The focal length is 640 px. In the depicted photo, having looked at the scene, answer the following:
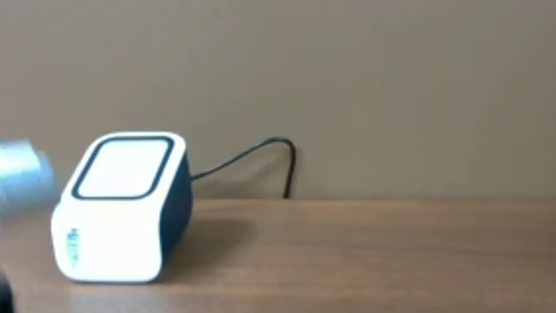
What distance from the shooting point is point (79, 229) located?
1.662 ft

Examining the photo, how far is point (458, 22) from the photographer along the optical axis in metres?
0.56

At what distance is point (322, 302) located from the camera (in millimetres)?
460

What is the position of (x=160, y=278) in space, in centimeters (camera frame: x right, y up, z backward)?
(-9.2, -9.8, -51.5)

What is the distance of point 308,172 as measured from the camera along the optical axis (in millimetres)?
635

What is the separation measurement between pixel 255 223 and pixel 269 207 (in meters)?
0.04

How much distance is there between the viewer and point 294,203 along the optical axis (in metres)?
0.63

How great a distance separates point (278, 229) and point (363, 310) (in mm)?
154

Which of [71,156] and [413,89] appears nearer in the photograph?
[413,89]

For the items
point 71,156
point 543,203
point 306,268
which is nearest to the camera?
point 306,268

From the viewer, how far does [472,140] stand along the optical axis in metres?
0.59

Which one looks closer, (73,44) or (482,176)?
(482,176)

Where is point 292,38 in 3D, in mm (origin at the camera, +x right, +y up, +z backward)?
(15, 106, -592)

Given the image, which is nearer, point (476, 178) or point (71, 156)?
point (476, 178)

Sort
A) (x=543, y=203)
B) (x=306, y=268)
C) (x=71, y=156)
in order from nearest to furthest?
(x=306, y=268) → (x=543, y=203) → (x=71, y=156)

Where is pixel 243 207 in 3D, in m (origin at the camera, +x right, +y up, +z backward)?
(-0.032, -0.051, -0.628)

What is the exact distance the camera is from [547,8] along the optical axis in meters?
0.54

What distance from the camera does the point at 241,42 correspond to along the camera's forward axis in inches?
23.80

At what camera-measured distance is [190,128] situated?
0.65 metres

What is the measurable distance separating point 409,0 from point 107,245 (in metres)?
0.32

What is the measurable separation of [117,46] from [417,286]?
0.36 meters

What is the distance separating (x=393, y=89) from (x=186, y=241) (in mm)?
231

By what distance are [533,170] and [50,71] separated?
47.5 cm
